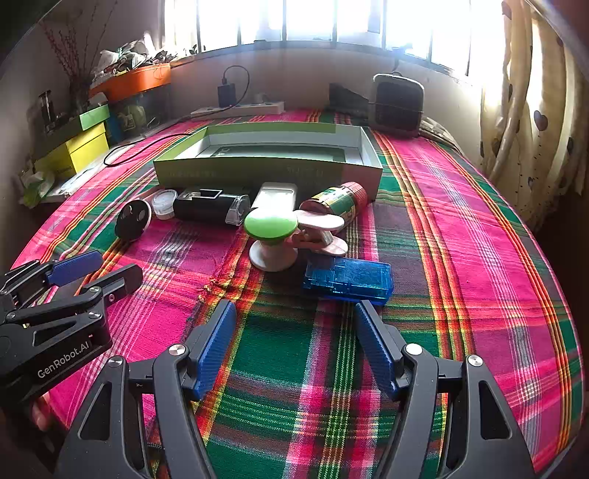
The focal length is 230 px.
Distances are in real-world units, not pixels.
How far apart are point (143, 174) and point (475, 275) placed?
0.42 metres

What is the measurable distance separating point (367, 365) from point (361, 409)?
24 millimetres

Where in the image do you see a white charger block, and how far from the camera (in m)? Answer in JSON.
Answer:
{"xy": [276, 195], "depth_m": 0.178}

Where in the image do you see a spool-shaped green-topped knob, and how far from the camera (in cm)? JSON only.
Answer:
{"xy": [271, 236], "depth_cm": 12.8}

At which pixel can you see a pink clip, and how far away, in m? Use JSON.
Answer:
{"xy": [320, 232], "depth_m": 0.139}

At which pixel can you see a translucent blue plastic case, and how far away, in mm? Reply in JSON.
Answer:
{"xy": [348, 278], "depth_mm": 126}

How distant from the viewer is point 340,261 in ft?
0.44

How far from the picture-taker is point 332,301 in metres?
0.13

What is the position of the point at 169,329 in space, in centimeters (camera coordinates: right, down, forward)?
(-7.3, 4.9, 11.4)

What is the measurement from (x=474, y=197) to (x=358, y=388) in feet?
0.96

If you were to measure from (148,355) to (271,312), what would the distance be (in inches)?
3.14

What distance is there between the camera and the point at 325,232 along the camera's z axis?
0.14 metres

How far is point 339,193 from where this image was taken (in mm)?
161

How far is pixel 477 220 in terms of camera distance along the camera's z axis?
0.634ft

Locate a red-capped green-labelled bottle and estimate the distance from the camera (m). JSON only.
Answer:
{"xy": [337, 201], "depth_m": 0.154}

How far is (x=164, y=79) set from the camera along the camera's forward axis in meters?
0.48

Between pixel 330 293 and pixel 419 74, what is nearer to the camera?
pixel 330 293

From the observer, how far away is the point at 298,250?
0.16 meters

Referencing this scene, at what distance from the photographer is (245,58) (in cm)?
48.0

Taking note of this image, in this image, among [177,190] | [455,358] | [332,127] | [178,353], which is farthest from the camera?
[332,127]

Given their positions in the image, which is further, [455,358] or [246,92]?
[246,92]

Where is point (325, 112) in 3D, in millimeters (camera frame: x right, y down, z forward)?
(88, -367, 532)
